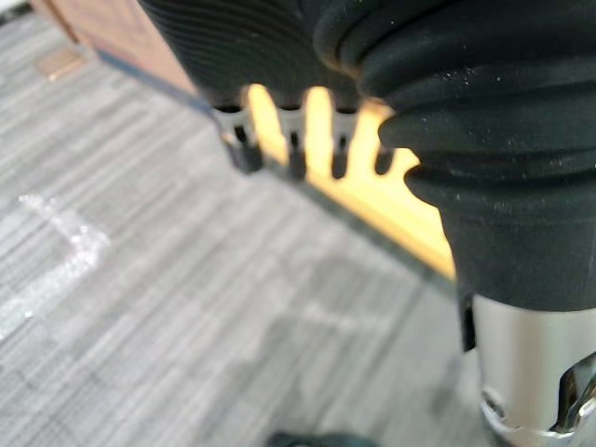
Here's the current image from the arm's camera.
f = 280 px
- depth at the spot at pixel [207, 426]: 42.1 cm
- farther target (the spot at pixel [202, 245], the spot at pixel [492, 162]): the spot at pixel [202, 245]
- distance from camera to the spot at pixel [214, 282]: 51.3 cm
- depth at the spot at pixel [88, 396]: 43.5 cm
- the spot at pixel [74, 220] depth value: 57.0 cm
